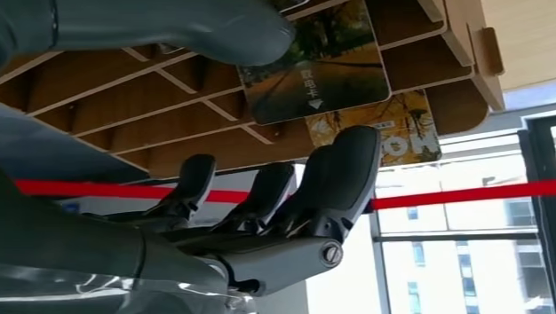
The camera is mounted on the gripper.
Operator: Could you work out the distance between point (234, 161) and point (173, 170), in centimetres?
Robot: 4.6 cm
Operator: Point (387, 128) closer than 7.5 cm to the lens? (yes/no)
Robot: No
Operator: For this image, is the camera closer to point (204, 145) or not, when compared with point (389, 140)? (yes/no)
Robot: No
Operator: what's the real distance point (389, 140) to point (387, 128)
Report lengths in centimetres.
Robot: 0.6 cm
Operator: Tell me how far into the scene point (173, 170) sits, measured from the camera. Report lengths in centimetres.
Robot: 23.0 cm
